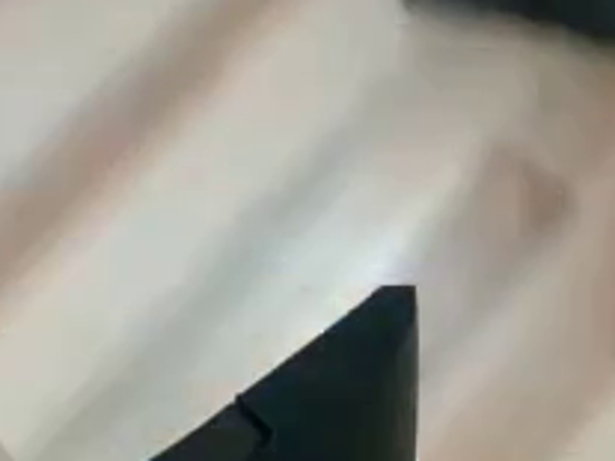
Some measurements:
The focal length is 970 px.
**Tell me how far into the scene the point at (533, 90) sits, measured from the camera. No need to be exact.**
Roughly 33 centimetres.

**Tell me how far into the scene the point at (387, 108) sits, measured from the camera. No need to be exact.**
Roughly 34 centimetres.

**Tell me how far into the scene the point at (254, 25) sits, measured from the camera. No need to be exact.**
Roughly 36 centimetres.

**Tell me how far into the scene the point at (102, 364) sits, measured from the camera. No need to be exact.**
Roughly 34 centimetres.

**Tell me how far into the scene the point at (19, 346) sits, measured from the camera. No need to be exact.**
Roughly 35 centimetres.

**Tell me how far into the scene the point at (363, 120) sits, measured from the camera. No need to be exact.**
Roughly 34 centimetres.

